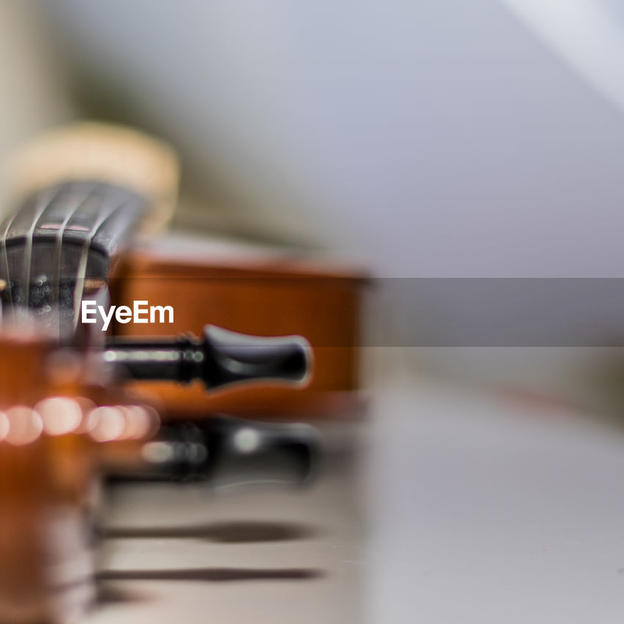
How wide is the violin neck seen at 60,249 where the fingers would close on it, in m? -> The violin neck seen at 60,249: about 0.028m.
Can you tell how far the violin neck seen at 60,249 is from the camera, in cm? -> The camera is 28.5cm from the violin neck seen at 60,249.
